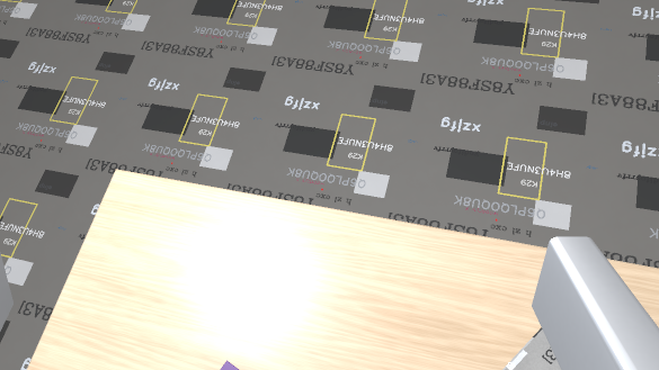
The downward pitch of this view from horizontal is 61°.
